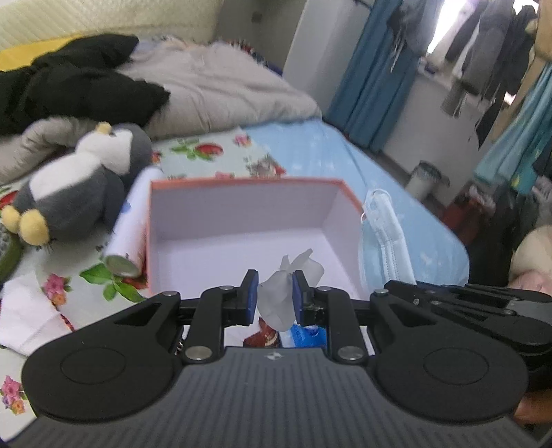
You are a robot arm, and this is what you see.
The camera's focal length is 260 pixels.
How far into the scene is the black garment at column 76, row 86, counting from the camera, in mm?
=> 366 millimeters
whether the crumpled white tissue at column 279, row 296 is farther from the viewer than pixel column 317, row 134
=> No
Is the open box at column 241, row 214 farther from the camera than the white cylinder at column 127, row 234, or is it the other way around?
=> The open box
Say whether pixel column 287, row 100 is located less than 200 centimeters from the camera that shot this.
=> Yes
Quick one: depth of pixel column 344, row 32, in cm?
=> 168.4 centimeters
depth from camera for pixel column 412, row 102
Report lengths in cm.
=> 183.9 centimeters
